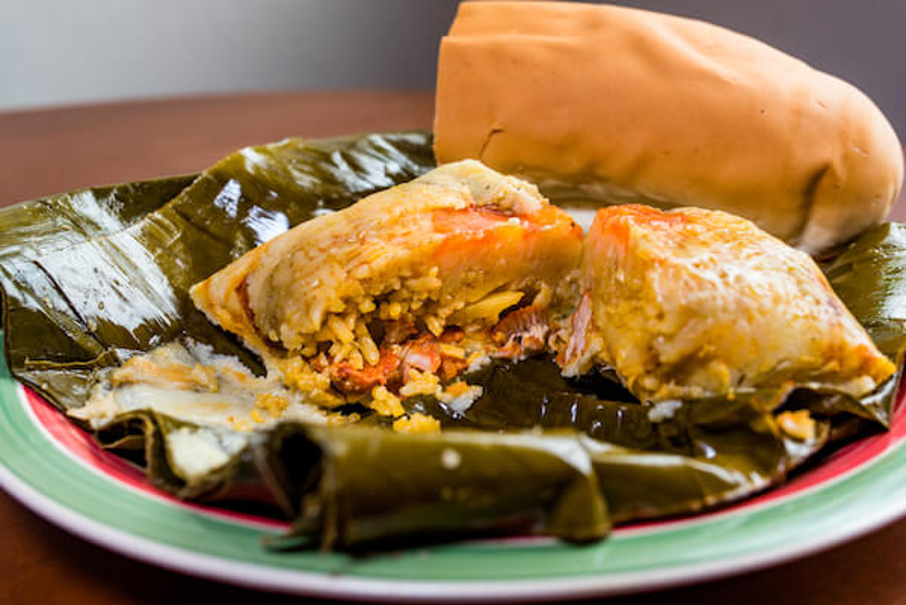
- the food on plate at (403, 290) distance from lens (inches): 15.3
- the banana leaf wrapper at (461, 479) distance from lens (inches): 11.2
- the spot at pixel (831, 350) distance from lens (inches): 13.4
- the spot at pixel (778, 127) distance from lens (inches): 17.5
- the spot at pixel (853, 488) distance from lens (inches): 11.7
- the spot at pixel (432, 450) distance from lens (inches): 11.3
